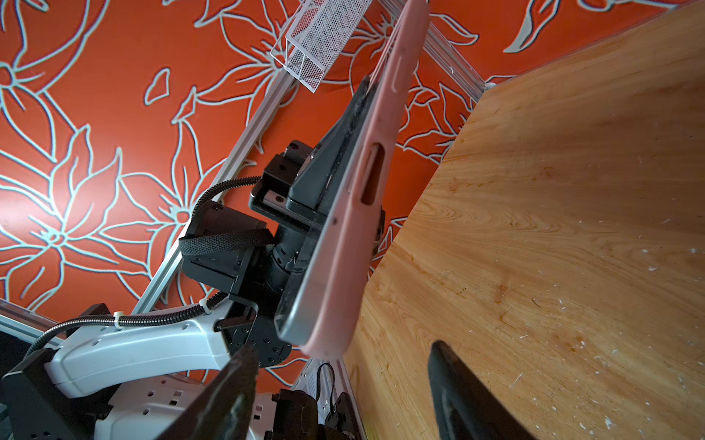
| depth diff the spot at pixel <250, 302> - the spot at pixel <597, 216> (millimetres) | -42 |
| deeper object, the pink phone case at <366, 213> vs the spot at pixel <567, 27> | spot at pixel <567, 27> |
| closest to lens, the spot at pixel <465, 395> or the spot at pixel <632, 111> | spot at pixel <465, 395> |
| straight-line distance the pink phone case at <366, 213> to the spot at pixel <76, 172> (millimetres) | 723 |
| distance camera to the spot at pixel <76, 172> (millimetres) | 516 |
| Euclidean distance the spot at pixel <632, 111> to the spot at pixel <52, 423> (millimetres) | 727 |
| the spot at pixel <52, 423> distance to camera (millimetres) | 249 |
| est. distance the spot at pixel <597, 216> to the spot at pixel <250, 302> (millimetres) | 384 |
